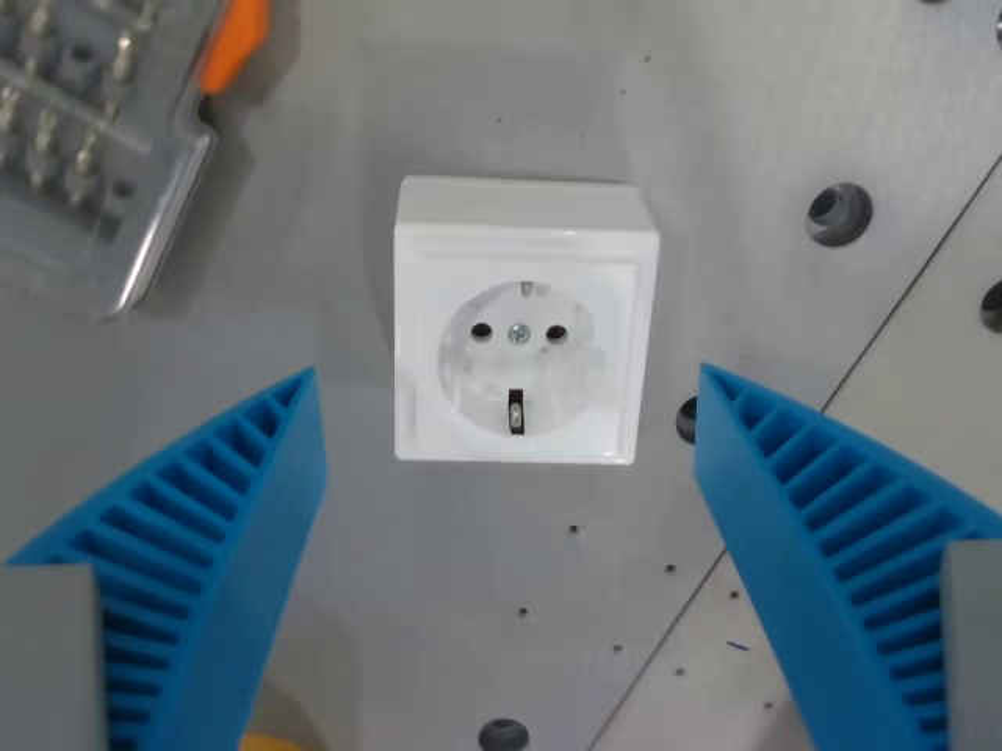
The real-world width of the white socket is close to 60 mm.
